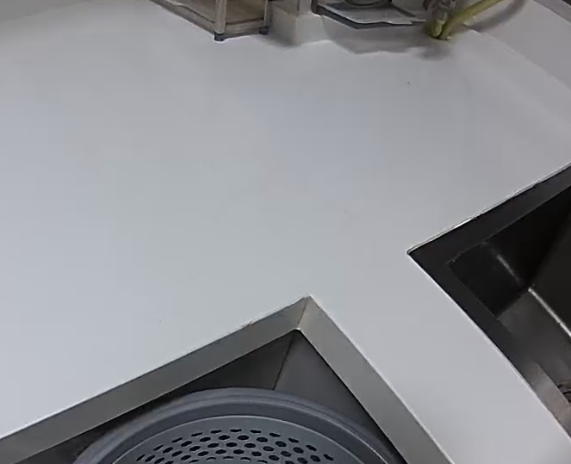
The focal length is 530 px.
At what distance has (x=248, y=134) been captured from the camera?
466 millimetres

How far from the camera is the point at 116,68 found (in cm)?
52.8

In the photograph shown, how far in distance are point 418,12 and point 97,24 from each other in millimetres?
449

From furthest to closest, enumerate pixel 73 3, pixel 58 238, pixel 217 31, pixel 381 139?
1. pixel 73 3
2. pixel 217 31
3. pixel 381 139
4. pixel 58 238

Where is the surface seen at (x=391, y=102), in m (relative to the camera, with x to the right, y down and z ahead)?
(0.123, -0.146, 0.576)

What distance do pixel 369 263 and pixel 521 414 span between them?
148mm

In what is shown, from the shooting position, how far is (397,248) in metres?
0.392

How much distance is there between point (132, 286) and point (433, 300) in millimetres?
205

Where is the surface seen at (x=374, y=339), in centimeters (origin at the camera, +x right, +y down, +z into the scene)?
(5.7, 6.5, 32.4)

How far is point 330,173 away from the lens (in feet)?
1.462

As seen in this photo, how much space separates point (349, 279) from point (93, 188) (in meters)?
0.197

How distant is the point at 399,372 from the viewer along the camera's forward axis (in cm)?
31.0

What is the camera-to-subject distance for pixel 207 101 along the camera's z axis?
50.0 centimetres

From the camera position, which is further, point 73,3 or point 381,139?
point 73,3

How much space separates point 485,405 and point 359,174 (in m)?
0.221

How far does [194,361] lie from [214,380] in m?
0.062

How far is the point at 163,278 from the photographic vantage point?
1.063ft

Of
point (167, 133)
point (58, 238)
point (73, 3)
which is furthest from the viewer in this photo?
point (73, 3)

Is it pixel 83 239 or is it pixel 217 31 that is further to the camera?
pixel 217 31

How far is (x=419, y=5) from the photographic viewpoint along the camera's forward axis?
71.7 centimetres

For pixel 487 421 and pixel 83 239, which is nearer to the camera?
pixel 487 421

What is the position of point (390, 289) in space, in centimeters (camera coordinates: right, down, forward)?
(7.3, 3.7, 35.9)

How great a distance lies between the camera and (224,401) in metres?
0.335
